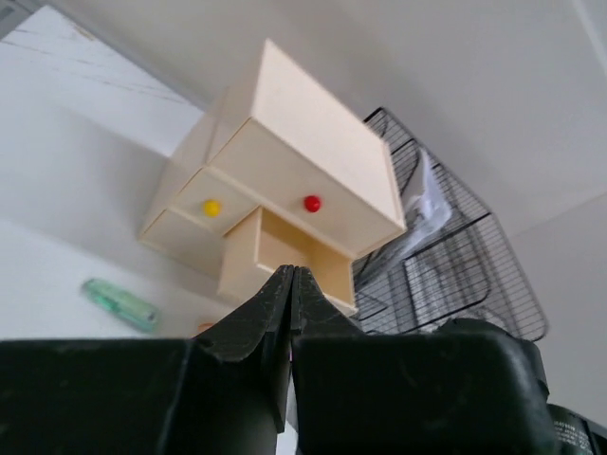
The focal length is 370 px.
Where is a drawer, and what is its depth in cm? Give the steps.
Pixel: (268, 244)
Endpoints: (224, 252), (350, 267)
Size in pixels = sqrt((350 - 224)**2 + (267 - 252)**2) = 127 px
Physical size ~ 16.3 cm
Distance from the camera = focal length * physical size / size in pixels = 370 * 16.3 / 127 = 47.5 cm
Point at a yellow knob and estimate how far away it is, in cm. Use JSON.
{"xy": [211, 208], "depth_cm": 40.7}
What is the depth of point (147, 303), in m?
0.42
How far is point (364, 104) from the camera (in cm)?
71.0
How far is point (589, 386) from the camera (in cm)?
74.9
